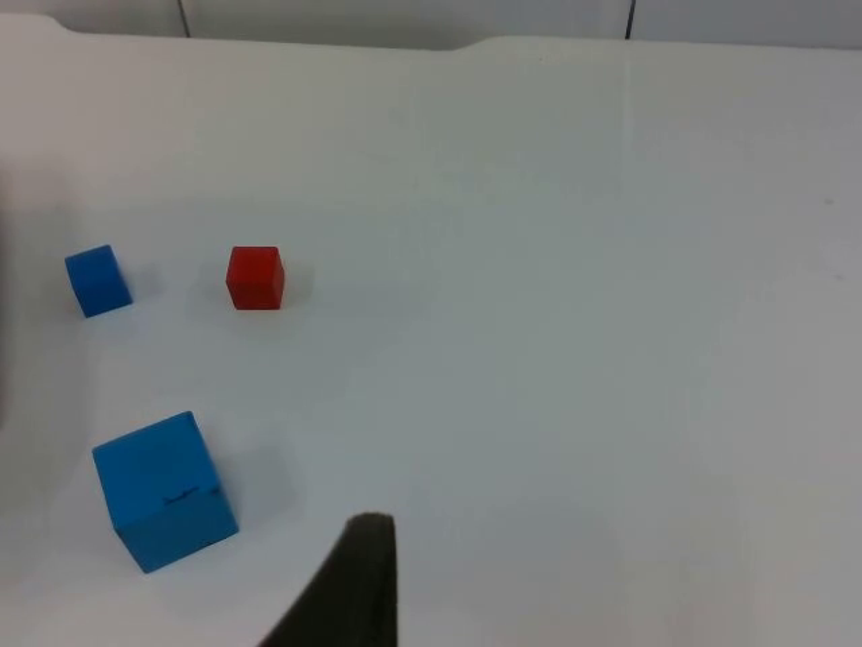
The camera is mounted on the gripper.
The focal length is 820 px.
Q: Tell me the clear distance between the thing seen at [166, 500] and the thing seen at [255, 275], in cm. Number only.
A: 11.4
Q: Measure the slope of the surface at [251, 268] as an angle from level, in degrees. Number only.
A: 3
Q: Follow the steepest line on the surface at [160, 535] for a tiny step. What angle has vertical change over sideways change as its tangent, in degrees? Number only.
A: 89
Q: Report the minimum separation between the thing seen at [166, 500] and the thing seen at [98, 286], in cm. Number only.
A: 13.7
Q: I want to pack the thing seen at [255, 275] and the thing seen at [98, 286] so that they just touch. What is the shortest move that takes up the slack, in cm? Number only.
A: 6.5
